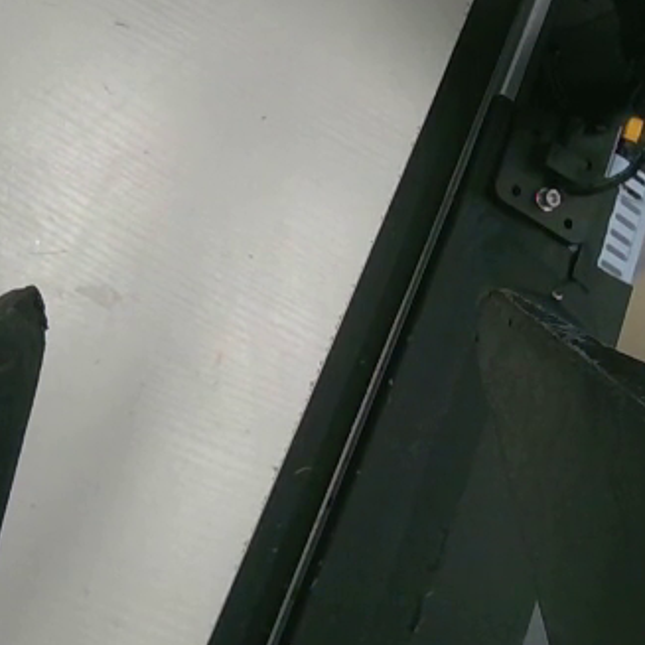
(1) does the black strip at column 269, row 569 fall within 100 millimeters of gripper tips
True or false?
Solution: false
